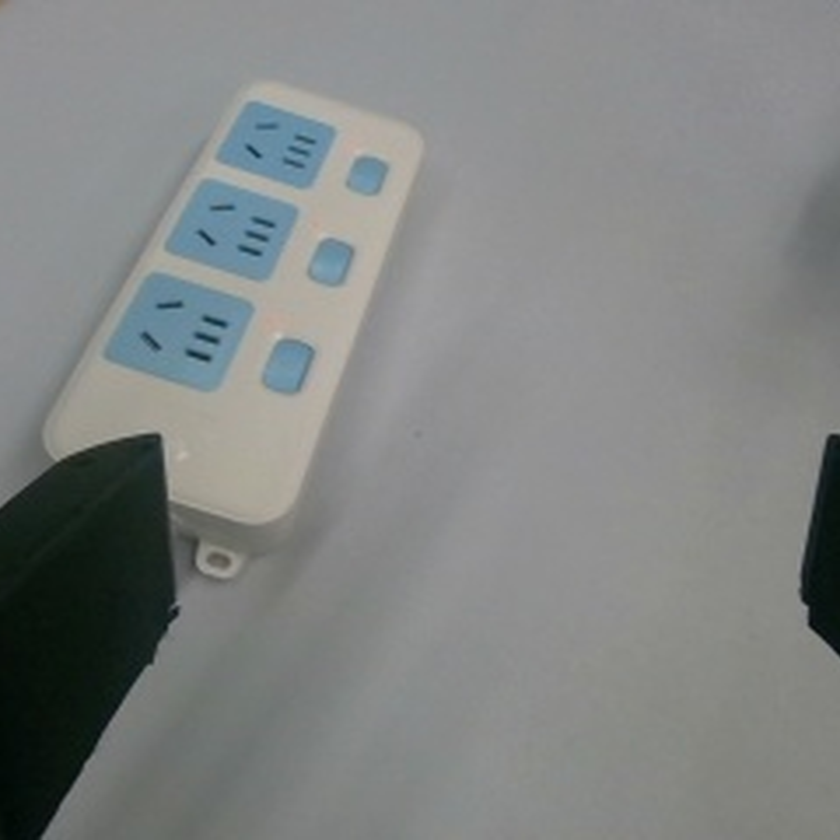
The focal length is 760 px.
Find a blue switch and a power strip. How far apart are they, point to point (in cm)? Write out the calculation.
Blue switch: pixel (288, 362), depth ≈ 22.5 cm
Power strip: pixel (211, 365), depth ≈ 22.0 cm
Offset across the image ≈ 2.1 cm
Depth offset = 22.5 − 22.0 = 0.5 cm
Total distance = √(offset across the image² + depth offset²) = √(2.1² + 0.5²) = 2.2 cm
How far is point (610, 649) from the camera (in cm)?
23.4
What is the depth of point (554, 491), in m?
0.256
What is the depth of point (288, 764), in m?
0.202
